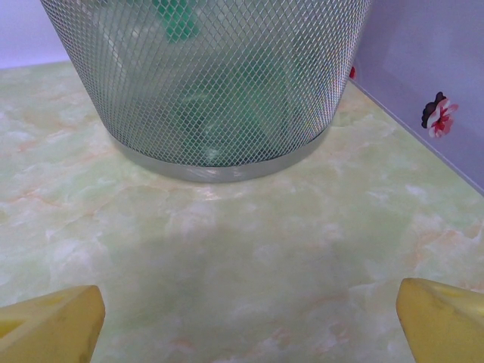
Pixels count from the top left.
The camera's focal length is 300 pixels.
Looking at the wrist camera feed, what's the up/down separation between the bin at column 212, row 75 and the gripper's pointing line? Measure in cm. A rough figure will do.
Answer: 6 up
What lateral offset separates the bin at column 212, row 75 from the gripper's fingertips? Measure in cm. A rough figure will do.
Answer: 2 to the left
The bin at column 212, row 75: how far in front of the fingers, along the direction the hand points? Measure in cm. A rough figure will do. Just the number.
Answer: 10
